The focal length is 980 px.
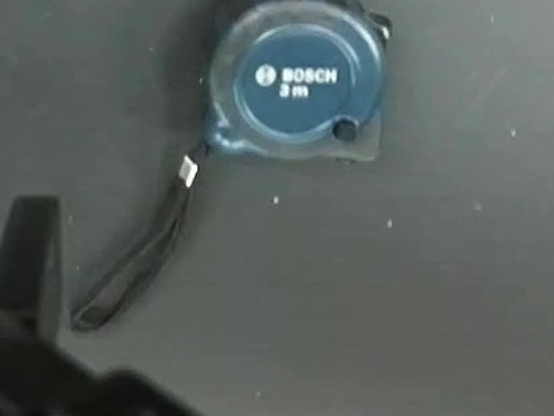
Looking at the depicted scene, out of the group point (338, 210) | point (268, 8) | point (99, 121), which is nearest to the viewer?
point (268, 8)

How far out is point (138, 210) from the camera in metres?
0.377

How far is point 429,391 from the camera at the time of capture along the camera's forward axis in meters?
0.434

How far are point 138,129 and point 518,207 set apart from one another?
0.496ft

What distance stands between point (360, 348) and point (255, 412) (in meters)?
0.053

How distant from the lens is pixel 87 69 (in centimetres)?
34.9

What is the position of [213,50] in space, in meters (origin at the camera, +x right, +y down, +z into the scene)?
(-0.021, -0.051, 0.317)

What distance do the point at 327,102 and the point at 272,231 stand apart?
0.077 m

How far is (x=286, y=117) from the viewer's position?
1.076ft

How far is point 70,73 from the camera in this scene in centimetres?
34.9

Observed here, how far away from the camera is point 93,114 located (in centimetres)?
35.8

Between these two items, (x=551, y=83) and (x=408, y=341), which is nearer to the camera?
(x=551, y=83)

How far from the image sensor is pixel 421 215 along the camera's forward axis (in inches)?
15.54

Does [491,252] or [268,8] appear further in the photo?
[491,252]

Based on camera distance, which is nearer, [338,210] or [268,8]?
[268,8]

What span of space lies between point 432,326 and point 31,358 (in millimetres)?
325

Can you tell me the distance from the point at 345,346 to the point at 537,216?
0.092 meters

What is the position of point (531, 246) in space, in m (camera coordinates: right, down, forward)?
(0.099, 0.014, 0.408)

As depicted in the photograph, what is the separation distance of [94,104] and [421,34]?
0.398ft

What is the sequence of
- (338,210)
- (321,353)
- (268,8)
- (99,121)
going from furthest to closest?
(321,353)
(338,210)
(99,121)
(268,8)

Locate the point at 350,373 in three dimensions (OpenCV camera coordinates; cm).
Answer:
(2.9, 6.8, 42.5)

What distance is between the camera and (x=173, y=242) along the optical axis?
0.380m

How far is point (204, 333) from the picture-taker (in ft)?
1.336
